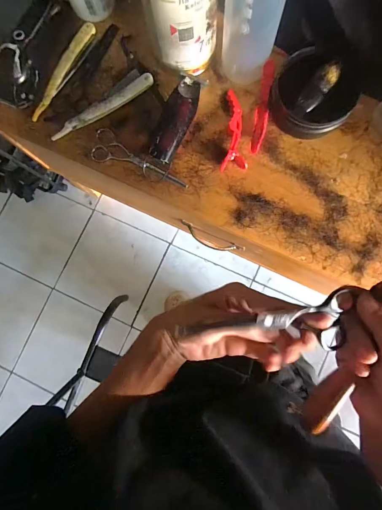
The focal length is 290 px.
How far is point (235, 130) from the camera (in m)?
0.376
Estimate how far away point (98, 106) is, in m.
0.379
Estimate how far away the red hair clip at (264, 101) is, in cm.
37.7
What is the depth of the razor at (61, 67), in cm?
40.7
